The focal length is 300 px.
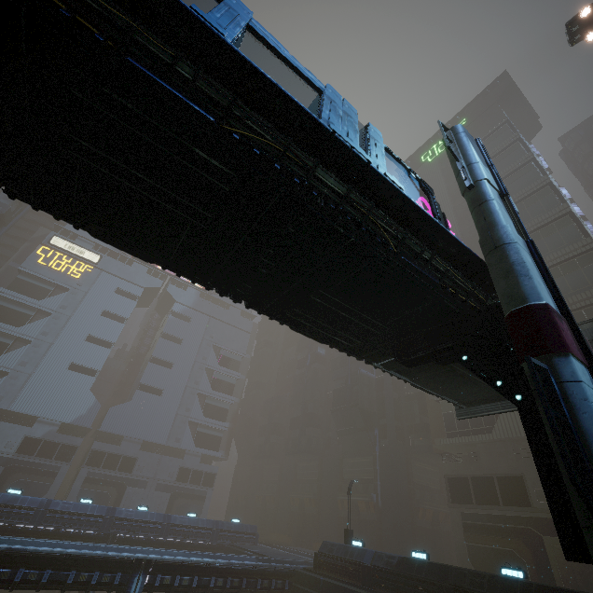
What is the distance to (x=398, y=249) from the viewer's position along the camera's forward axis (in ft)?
22.1

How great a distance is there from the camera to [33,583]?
17.6 m

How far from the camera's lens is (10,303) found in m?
54.9

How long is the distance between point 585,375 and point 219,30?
331 inches

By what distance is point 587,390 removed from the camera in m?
4.93

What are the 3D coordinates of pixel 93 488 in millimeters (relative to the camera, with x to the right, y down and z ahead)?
(-34034, 32180, 50086)

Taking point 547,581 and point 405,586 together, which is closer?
point 405,586

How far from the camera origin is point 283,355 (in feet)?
254

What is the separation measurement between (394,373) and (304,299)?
18.7 feet

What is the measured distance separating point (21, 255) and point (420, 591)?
81.3 meters

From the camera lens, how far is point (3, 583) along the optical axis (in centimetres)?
1703

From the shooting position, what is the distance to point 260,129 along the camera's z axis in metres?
5.24

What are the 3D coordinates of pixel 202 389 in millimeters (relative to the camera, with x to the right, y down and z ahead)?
(-21257, 21076, 67596)

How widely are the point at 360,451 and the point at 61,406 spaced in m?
51.3

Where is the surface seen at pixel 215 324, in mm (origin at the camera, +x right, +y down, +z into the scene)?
(-20773, 7147, 76734)

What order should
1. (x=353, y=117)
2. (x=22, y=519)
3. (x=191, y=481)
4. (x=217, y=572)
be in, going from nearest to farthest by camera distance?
(x=353, y=117), (x=217, y=572), (x=22, y=519), (x=191, y=481)

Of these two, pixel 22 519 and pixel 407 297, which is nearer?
pixel 407 297

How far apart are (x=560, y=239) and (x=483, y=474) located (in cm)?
2771

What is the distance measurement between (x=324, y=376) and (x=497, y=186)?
170ft

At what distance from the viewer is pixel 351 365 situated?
48997 millimetres

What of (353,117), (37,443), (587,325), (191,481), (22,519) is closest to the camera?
(353,117)

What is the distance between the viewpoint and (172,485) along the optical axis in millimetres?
56587

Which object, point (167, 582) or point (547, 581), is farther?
point (547, 581)
